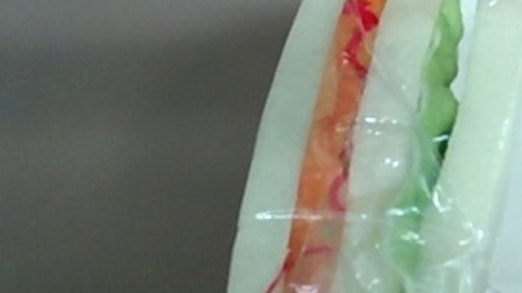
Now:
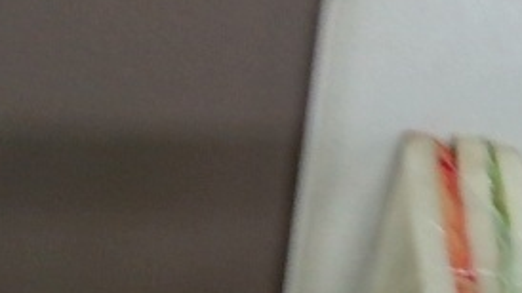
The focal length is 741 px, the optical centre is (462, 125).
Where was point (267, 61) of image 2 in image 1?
out of view
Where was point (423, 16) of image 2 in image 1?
out of view
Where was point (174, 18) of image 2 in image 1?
out of view
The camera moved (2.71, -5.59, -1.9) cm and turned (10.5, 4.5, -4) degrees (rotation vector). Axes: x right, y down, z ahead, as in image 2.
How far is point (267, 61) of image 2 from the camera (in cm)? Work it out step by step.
Match in image 1: out of view, so can't triangulate
Estimated depth: about 28.6 cm
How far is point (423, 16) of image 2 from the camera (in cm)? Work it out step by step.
Match in image 1: out of view, so can't triangulate
Estimated depth: about 29.1 cm
